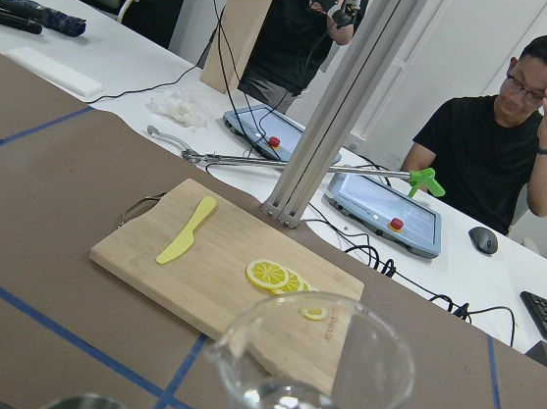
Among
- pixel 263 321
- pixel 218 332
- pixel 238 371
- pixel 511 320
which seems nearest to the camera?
pixel 238 371

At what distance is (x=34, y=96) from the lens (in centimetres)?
77.2

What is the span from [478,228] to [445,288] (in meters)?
0.371

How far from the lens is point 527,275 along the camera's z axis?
1248mm

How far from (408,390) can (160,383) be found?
0.372m

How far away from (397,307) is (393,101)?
198.6 cm

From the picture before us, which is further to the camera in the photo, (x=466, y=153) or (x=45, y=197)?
(x=466, y=153)

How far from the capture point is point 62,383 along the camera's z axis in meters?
0.426

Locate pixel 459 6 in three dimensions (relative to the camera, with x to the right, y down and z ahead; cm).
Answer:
(90.7, -97.0, 221.3)

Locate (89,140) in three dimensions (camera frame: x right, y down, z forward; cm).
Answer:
(-30.1, -10.5, 73.8)

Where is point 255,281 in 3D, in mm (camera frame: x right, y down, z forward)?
(-24, 102, 607)

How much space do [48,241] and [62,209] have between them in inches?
2.52

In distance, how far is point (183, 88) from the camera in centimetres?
128.7

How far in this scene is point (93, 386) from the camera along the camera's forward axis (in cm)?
43.5

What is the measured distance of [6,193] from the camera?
1.899 ft

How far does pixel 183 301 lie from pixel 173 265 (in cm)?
5.8

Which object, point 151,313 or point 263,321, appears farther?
point 151,313

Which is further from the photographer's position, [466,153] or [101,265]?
[466,153]

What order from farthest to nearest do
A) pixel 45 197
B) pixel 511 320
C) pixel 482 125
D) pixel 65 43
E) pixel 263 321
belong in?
pixel 482 125 > pixel 65 43 > pixel 511 320 > pixel 45 197 > pixel 263 321

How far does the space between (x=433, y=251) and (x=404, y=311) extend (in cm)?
39.3

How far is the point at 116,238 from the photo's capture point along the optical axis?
57.1cm

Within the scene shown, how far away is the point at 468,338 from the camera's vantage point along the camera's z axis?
73.8cm

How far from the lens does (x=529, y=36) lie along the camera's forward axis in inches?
85.74
